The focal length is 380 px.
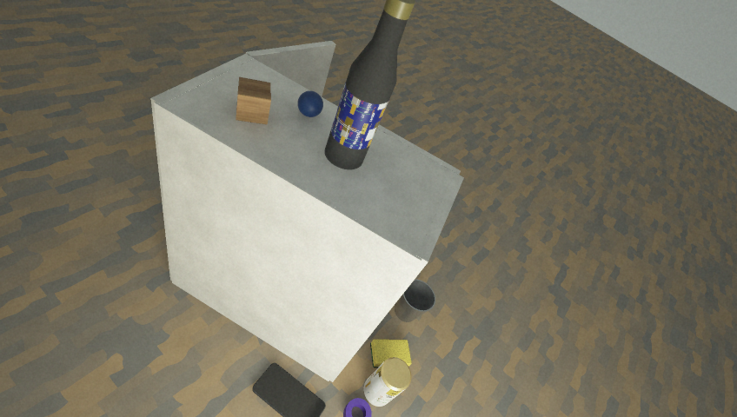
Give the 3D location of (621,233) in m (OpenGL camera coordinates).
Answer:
(1.061, -0.104, -1.589)

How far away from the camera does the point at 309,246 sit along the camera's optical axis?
0.562m

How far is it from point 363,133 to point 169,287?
62.5cm

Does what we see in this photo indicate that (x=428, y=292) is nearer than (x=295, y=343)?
No

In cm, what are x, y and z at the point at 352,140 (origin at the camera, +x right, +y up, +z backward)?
(-2.2, 9.2, -51.0)

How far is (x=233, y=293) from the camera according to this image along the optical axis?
762 mm

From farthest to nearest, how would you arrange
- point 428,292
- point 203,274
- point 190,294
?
point 428,292 → point 190,294 → point 203,274

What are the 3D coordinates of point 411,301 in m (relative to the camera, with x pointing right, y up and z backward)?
(0.116, -0.251, -1.020)

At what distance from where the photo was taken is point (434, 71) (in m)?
2.026

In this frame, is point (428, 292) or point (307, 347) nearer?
point (307, 347)

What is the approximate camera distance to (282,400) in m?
0.770

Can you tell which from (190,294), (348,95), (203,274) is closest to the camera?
(348,95)

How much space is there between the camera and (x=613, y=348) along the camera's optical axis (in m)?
1.157

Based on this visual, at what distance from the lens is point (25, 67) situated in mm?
1133

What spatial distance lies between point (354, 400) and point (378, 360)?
0.339 ft

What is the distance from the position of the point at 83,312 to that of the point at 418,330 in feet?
2.441

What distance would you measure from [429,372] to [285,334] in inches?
14.74

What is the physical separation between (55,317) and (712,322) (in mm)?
1998

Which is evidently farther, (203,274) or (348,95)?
(203,274)

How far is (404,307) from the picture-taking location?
936 mm

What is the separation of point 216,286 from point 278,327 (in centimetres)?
15.2

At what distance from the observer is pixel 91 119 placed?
108.6 cm

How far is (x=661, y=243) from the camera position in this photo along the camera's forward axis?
1637mm
